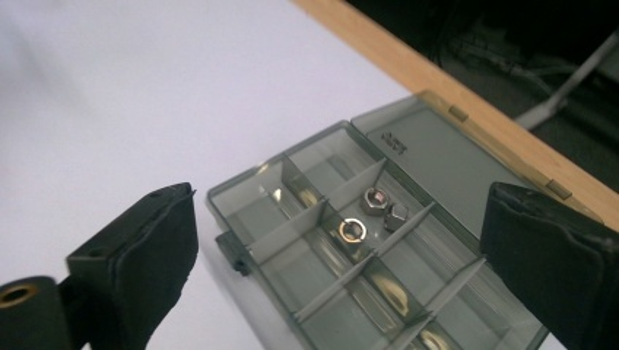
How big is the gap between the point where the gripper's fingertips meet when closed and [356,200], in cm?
16.0

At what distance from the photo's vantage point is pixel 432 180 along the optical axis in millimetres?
282

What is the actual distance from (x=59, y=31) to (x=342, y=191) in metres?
0.368

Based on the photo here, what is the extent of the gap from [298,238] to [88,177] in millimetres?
176

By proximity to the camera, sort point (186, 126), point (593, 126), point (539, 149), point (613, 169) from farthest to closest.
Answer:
point (593, 126) → point (613, 169) → point (539, 149) → point (186, 126)

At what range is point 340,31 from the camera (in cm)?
42.9

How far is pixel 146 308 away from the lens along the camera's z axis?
0.216 feet

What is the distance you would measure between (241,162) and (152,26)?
0.232m

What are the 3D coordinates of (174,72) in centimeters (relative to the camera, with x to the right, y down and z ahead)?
(-14.3, -10.9, 33.6)

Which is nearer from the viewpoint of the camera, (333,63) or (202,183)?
(202,183)

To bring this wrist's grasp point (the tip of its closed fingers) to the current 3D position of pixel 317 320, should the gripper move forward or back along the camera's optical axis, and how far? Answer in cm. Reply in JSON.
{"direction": "forward", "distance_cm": 9.9}

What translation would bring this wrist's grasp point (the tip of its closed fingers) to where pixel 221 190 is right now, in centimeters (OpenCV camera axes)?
(-7.0, 0.4, 10.7)

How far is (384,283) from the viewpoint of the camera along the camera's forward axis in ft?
0.665

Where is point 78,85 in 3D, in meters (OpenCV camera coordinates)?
(-0.227, -0.088, 0.309)

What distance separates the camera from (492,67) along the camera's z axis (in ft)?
4.877

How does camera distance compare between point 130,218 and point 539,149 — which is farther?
point 539,149

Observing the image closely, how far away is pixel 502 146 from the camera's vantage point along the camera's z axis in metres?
0.315

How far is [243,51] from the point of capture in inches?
14.60

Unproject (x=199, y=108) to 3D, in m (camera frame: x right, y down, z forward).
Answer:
(-0.107, -0.065, 0.310)

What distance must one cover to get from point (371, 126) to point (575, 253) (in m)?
0.246

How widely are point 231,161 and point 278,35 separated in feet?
0.668

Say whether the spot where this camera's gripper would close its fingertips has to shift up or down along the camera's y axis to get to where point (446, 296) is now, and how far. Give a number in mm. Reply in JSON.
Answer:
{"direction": "down", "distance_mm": 70}

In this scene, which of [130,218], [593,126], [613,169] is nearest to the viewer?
[130,218]

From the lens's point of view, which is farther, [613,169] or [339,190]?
[613,169]

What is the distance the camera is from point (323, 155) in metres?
0.292

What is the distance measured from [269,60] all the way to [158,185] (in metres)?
0.196

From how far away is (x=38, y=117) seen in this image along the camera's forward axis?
0.281 meters
